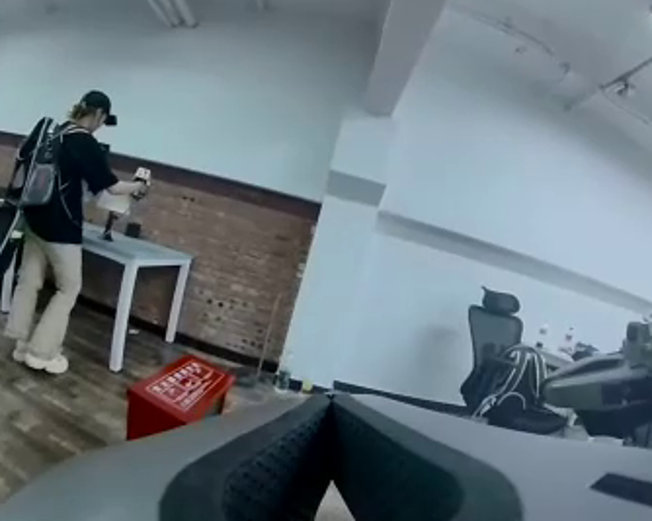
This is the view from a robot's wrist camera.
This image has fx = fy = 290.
distance from camera to the point at (194, 289) = 230 centimeters
Euclidean distance the point at (90, 281) to the point at (127, 159) = 116 centimeters
the point at (319, 10) depth estimate = 213 centimeters
measured distance the point at (219, 219) to the point at (319, 10) = 205 centimeters
